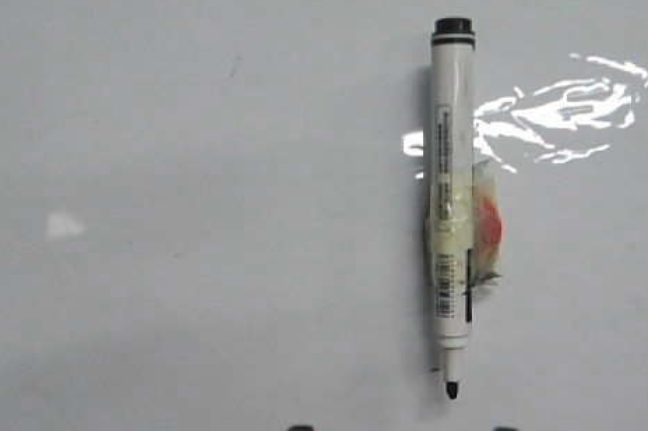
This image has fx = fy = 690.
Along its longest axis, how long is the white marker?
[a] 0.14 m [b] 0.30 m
[a]
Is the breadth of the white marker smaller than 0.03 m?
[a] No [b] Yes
[b]
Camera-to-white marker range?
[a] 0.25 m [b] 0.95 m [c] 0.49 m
[a]
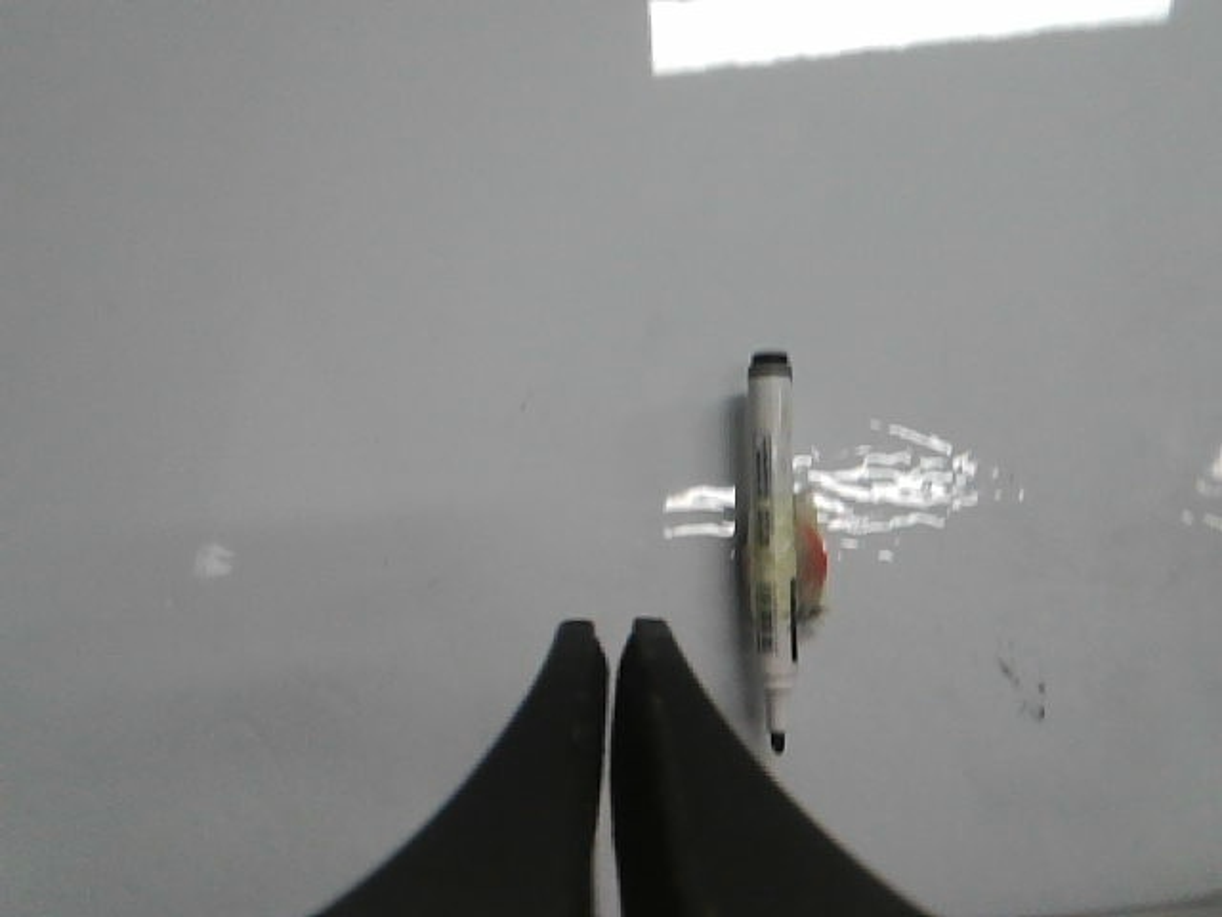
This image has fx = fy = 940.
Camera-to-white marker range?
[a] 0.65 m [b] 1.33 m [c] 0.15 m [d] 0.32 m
[d]
